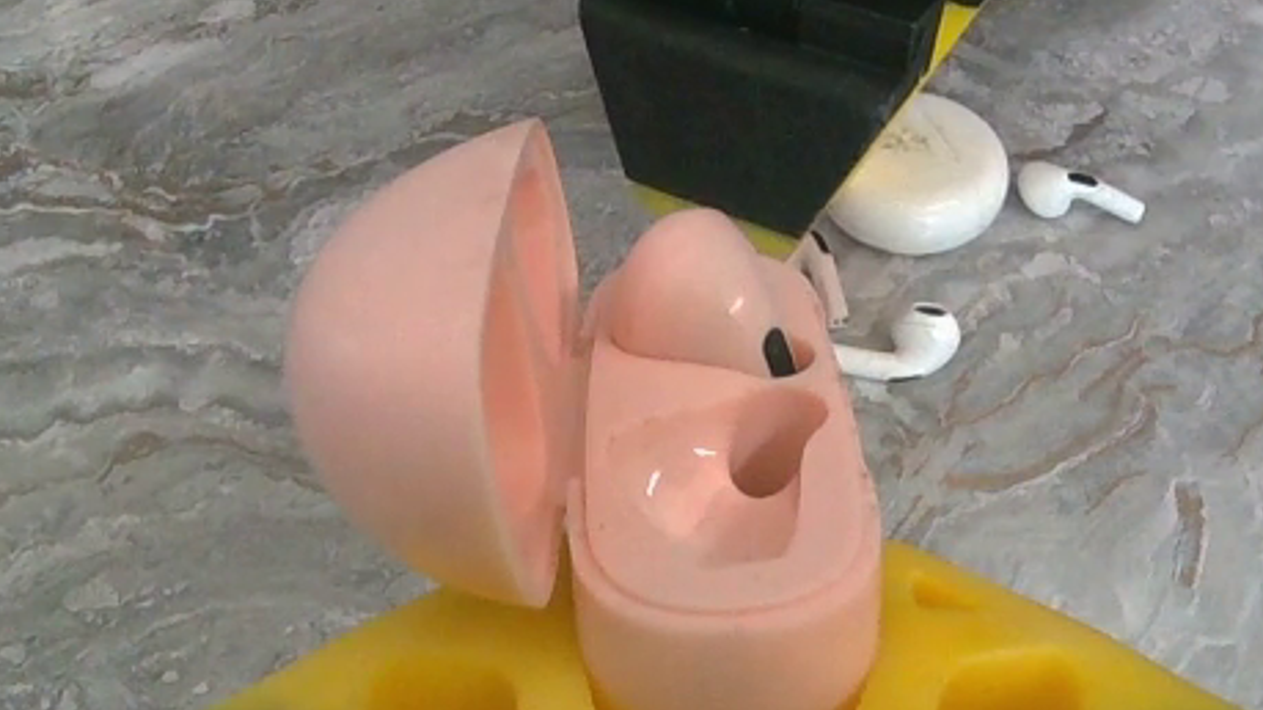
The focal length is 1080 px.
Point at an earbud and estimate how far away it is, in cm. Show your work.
Position in the image: (1052, 188)
Edges: (1019, 190), (1126, 193)
Apparent size = sqrt((1126 - 1019)**2 + (193 - 190)**2) = 107 px
Real size ~ 2.8 cm
Depth = focal length * real size / apparent size = 1080 * 2.8 / 107 = 28.3 cm
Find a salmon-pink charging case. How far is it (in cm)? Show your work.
Position in the image: (667, 441)
Edges: (372, 201), (866, 676)
Apparent size = sqrt((866 - 372)**2 + (676 - 201)**2) = 685 px
Real size ~ 4.5 cm
Depth = focal length * real size / apparent size = 1080 * 4.5 / 685 = 7.1 cm
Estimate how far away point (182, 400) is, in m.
0.24
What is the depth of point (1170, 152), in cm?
30.0
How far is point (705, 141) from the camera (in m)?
0.20
